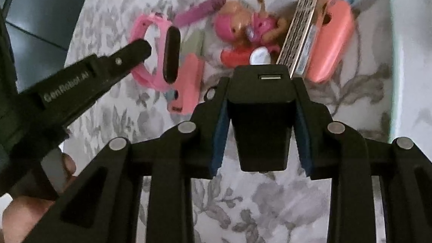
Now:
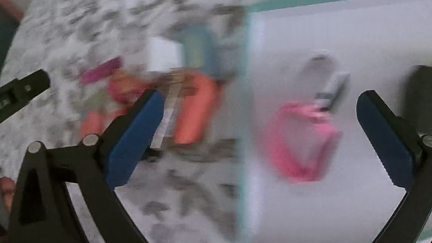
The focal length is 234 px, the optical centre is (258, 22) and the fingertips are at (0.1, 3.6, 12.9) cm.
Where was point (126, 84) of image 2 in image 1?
[240, 17]
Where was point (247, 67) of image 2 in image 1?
out of view
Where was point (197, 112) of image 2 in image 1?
[332, 44]
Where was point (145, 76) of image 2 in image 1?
[268, 6]
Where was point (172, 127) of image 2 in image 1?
[305, 61]
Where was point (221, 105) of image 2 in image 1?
[354, 36]
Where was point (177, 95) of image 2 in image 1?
[311, 23]
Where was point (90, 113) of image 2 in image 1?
[186, 59]
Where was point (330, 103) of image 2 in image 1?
out of view
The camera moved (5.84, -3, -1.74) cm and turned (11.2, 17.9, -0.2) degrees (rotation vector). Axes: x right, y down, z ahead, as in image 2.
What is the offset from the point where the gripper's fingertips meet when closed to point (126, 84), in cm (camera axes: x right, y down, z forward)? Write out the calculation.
Same point in image 1: (240, 17)
Lens distortion: too large to triangulate
Depth ≈ 21.9 cm
Right of the camera ≈ -14.3 cm
Down from the camera ≈ 6.7 cm
From the fingertips = (right, down, depth) − fingertips = (-14.3, 6.7, 21.9) − (0.1, 3.6, 12.9) = (-14.4, 3.1, 9.0) cm
Between the fingers? no
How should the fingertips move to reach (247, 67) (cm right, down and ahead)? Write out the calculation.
Same point in image 1: out of view, so can't triangulate
Depth ≈ 20.3 cm
Right of the camera = (x − centre x) × depth / focal length = (247 − 258) × 20.3 / 234 = -1.0 cm
Down from the camera = (y − centre y) × depth / focal length = (67 − 22) × 20.3 / 234 = 3.9 cm
From the fingertips = (right, down, depth) − fingertips = (-1.0, 3.9, 20.3) − (0.1, 3.6, 12.9) = (-1.1, 0.3, 7.4) cm
Between the fingers? no
